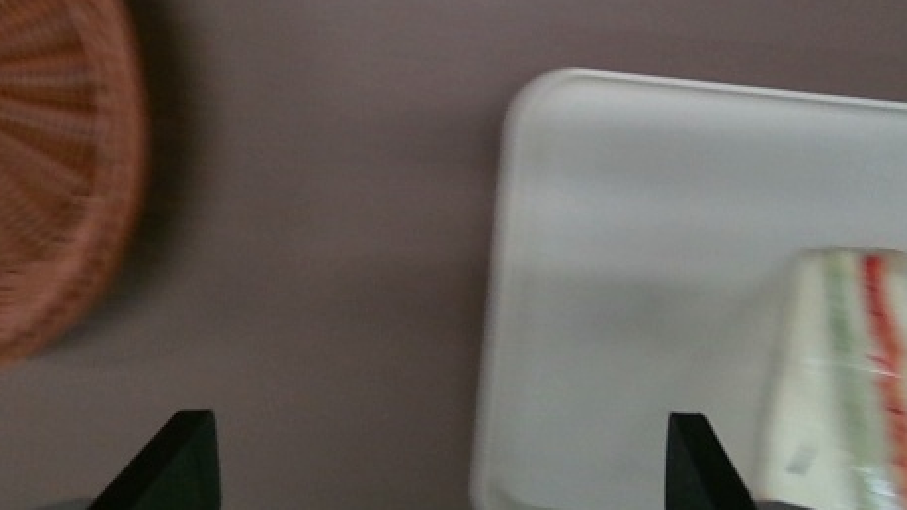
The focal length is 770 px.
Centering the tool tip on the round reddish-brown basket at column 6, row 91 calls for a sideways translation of 24 centimetres to the left.
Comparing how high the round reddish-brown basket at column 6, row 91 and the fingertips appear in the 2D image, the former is higher.
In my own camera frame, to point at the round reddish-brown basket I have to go up.
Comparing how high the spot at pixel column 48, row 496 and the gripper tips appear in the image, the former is lower.
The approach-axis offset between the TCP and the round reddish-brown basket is 24 centimetres.
